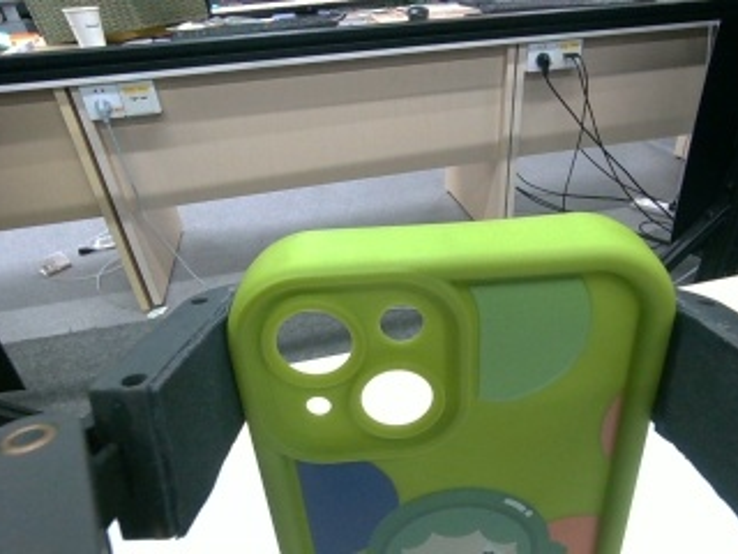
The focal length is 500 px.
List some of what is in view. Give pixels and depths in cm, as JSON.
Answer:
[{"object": "lime-green phone case", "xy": [457, 347], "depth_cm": 8.5}]

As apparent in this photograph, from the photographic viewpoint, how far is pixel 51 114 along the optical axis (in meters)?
1.319

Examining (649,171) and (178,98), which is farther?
(649,171)

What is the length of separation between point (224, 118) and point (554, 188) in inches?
50.67

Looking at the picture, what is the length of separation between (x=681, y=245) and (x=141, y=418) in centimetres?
154.9

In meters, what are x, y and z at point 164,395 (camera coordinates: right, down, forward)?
(-0.027, 0.016, 0.069)

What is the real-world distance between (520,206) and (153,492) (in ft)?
6.517

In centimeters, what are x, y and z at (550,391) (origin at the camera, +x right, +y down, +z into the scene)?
(3.3, 2.1, 8.8)

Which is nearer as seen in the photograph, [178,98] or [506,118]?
[178,98]

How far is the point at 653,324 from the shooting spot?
0.082m

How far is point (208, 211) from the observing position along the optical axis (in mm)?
2279

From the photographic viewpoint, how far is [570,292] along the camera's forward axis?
0.082m

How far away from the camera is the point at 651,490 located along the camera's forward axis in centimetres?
25.6

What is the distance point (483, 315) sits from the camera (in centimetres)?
8.3

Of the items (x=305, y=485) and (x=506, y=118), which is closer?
(x=305, y=485)

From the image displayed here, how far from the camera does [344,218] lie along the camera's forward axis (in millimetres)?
2133

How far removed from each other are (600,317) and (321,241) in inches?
1.96

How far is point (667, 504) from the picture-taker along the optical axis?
0.815ft
